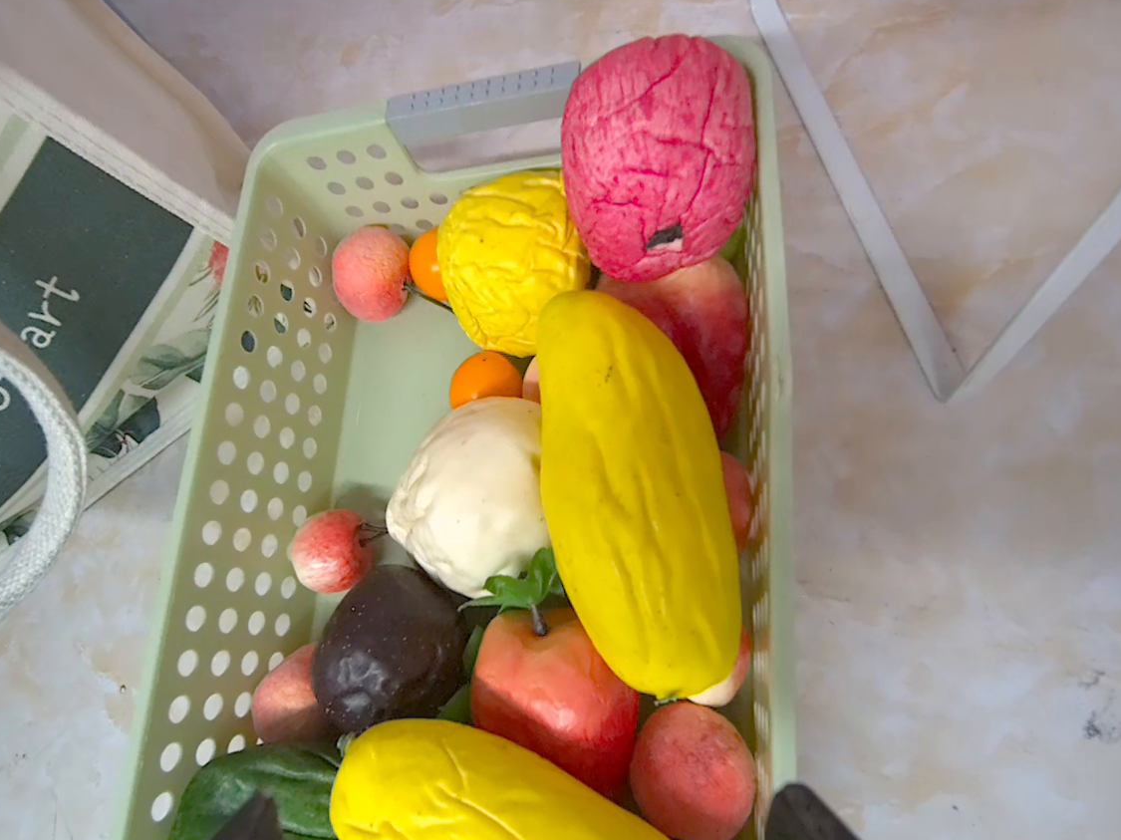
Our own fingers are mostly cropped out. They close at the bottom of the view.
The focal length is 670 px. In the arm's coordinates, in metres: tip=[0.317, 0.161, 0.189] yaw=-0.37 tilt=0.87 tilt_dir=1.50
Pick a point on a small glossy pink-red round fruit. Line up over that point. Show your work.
Small glossy pink-red round fruit: at (328, 550)
Spot straight below the gripper: (653, 756)
Offset right in the picture ≈ -0.130 m
Offset up in the picture ≈ 0.073 m
Picture right, in the arm's axes = (cos(yaw), sin(yaw)) = (cos(-0.37), sin(-0.37)) = (0.932, -0.362)
Picture up, in the arm's axes = (-sin(yaw), cos(yaw)) = (0.362, 0.932)
Move = offset right × picture right + offset up × picture up = -0.130 × (0.932, -0.362) + 0.073 × (0.362, 0.932) = (-0.095, 0.115) m
Target = tip + move = (0.317, 0.161) + (-0.095, 0.115) = (0.222, 0.276) m
Length of the move = √((-0.095)² + 0.115²) = 0.149 m
Already lined up (within 0.02 m)? 0.149 ≥ 0.02, so no
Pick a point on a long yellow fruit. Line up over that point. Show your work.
Long yellow fruit: at (634, 470)
Spot straight below the gripper: (653, 756)
Offset right in the picture ≈ 0.008 m (measured in the arm's xy plane; from this camera angle, the point appears left of the landing spot)
Offset up in the picture ≈ 0.074 m
Picture right, in the arm's axes = (cos(yaw), sin(yaw)) = (cos(-0.37), sin(-0.37)) = (0.932, -0.362)
Picture up, in the arm's axes = (-sin(yaw), cos(yaw)) = (0.362, 0.932)
Move = offset right × picture right + offset up × picture up = 0.008 × (0.932, -0.362) + 0.074 × (0.362, 0.932) = (0.034, 0.066) m
Target = tip + move = (0.317, 0.161) + (0.034, 0.066) = (0.351, 0.227) m
Length of the move = √(0.034² + 0.066²) = 0.074 m
Already lined up (within 0.02 m)? 0.074 ≥ 0.02, so no
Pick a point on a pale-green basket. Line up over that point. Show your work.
Pale-green basket: at (322, 392)
Spot straight below the gripper: (653, 756)
Offset right in the picture ≈ -0.147 m
Offset up in the picture ≈ 0.146 m
Picture right, in the arm's axes = (cos(yaw), sin(yaw)) = (cos(-0.37), sin(-0.37)) = (0.932, -0.362)
Picture up, in the arm's axes = (-sin(yaw), cos(yaw)) = (0.362, 0.932)
Move = offset right × picture right + offset up × picture up = -0.147 × (0.932, -0.362) + 0.146 × (0.362, 0.932) = (-0.084, 0.189) m
Target = tip + move = (0.317, 0.161) + (-0.084, 0.189) = (0.233, 0.350) m
Length of the move = √((-0.084)² + 0.189²) = 0.207 m
Already lined up (within 0.02 m)? 0.207 ≥ 0.02, so no
